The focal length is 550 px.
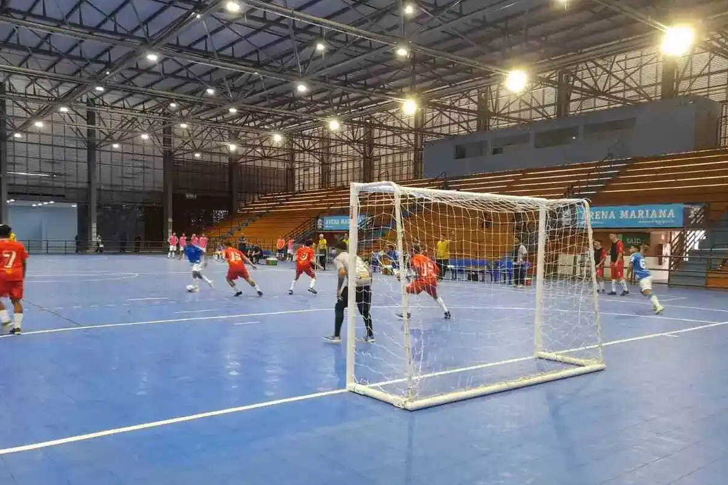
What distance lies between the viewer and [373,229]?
2180 centimetres

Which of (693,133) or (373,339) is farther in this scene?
(693,133)

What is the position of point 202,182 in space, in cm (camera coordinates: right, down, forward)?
(-1468, -542, 4969)

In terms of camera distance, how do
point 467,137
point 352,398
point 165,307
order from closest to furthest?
point 352,398 < point 165,307 < point 467,137

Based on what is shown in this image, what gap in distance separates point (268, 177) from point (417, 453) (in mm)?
50486

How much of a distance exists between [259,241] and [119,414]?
34415 mm

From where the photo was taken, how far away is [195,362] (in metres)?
7.37

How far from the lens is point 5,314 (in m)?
9.21

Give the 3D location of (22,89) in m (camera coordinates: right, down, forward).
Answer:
(-22.93, -10.27, 36.61)

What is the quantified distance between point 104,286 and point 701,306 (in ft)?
56.6

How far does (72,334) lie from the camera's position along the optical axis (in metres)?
9.18

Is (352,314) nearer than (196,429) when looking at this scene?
No

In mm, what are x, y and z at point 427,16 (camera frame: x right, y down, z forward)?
(2238, -8030, 19502)

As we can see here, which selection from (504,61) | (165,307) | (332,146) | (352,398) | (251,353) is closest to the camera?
(352,398)

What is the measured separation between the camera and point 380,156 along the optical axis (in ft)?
148

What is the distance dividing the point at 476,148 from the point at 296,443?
3317 centimetres

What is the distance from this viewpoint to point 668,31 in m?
12.9

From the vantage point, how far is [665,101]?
2751 cm

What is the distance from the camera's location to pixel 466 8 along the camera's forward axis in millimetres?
19686

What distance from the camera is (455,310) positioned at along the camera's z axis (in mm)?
13331

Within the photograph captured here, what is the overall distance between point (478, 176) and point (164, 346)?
27.8 meters

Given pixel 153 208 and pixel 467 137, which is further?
pixel 153 208

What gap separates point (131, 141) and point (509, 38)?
1291 inches
